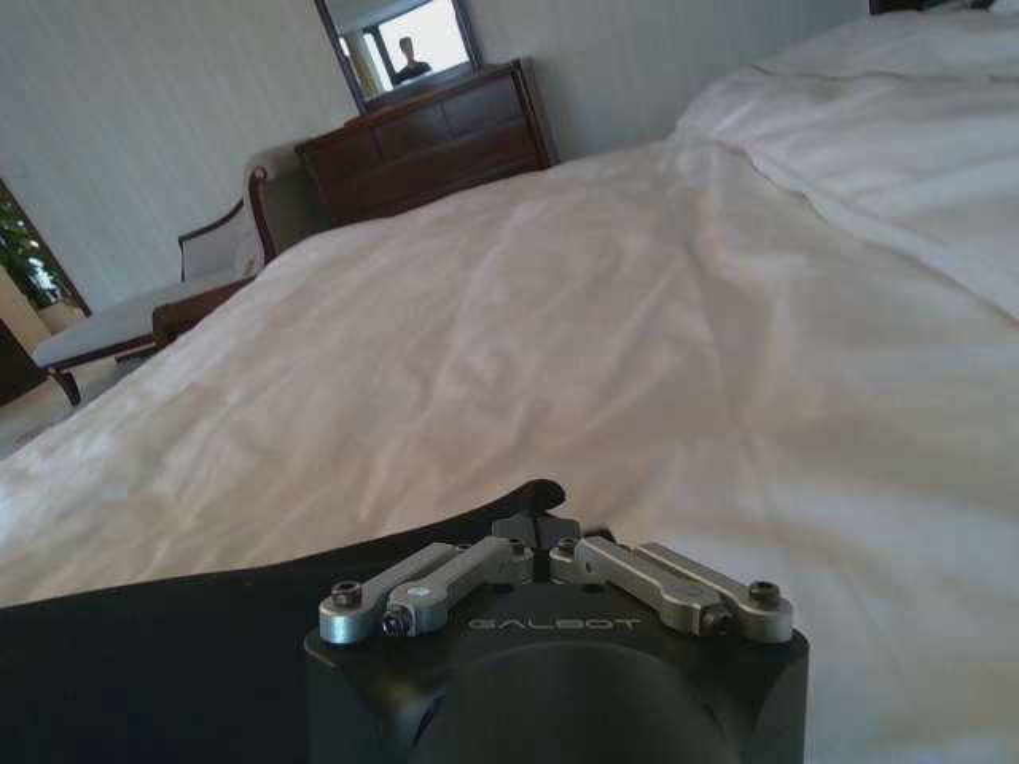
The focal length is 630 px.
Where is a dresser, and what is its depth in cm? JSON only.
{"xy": [468, 134], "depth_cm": 287.1}
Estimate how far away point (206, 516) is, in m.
0.508
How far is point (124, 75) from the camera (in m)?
3.381
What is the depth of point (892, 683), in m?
0.213
